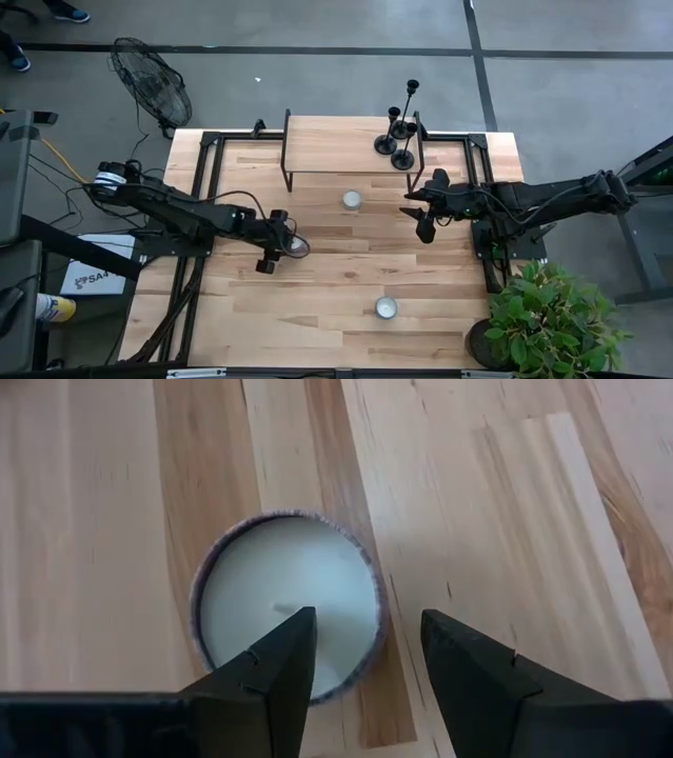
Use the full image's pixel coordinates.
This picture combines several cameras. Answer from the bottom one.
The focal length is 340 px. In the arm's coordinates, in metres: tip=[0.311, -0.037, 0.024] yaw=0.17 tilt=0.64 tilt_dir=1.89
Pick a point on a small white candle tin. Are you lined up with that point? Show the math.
Small white candle tin: at (284, 598)
Going straight down, the gripper lands at: (371, 631)
Error right in the picture ≈ -0.027 m
Error up in the picture ≈ 0.010 m
Picture right, in the arm's axes = (cos(yaw), sin(yaw)) = (cos(0.17), sin(0.17)) = (0.986, 0.169)
Picture up, in the arm's axes = (-sin(yaw), cos(yaw)) = (-0.169, 0.986)
Move = error right × picture right + error up × picture up = -0.027 × (0.986, 0.169) + 0.010 × (-0.169, 0.986) = (-0.028, 0.005) m
New position = tip + move = (0.311, -0.037) + (-0.028, 0.005) = (0.283, -0.032) m
Length of the move = √((-0.028)² + 0.005²) = 0.028 m
Lined up (within 0.02 m)? 0.028 ≥ 0.02, so no
